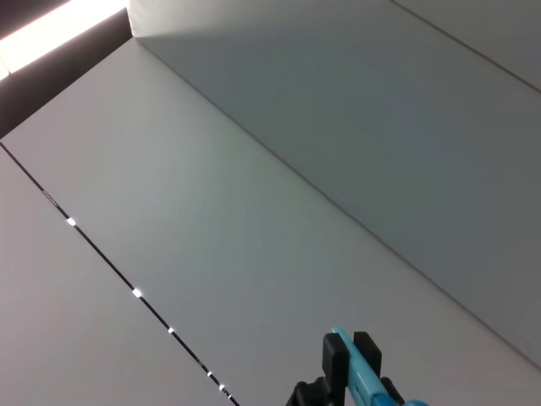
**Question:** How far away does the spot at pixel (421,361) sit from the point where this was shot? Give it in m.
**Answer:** Roughly 0.781 metres from the viewpoint.

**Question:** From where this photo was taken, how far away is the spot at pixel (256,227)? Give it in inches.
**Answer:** I'd estimate 35.0 inches.

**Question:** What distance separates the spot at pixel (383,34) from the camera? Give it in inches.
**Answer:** Roughly 23.1 inches.

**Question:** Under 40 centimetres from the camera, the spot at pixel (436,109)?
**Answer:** no

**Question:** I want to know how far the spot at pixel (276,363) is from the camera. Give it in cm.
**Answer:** About 79.1 centimetres.

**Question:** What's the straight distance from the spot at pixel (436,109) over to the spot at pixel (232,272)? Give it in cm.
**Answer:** It comes to 43.0 centimetres.

